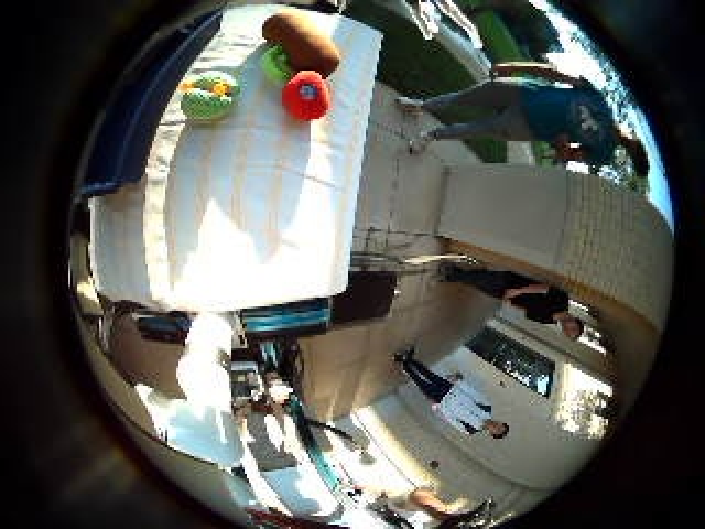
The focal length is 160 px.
Can the camera see the red toy right now? Reply YES or NO.
YES
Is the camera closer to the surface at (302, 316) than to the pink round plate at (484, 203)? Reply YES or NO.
no pink round plate in this image
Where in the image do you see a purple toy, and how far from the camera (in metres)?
purple toy not visible
Check whether the surface at (485, 148) lies at a greater depth than the table at (243, 199). Reply YES or NO.
YES
Which lies at a shorter distance from the camera: the surface at (236, 177) or the surface at (340, 210)?
the surface at (236, 177)
